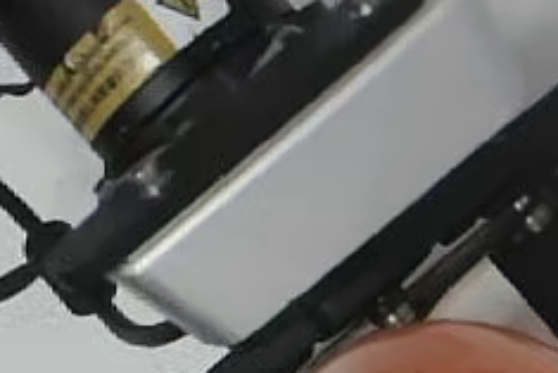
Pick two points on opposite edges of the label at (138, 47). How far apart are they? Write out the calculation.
Actual span ≈ 1.8 cm
Opposite edges: (108, 15), (158, 69)
Apparent span = √((158 − 108)² + (69 − 15)²) = 74 px
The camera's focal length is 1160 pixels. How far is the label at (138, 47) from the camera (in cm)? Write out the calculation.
Depth = focal length × actual span / apparent span = 1160 × 1.8 / 74 = 28.2 cm
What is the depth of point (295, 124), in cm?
21.6
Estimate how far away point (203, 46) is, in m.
0.292
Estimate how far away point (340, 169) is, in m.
0.220
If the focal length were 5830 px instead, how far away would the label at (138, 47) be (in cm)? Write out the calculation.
Depth = focal length × actual span / apparent span = 5830 × 1.8 / 74 = 141.8 cm
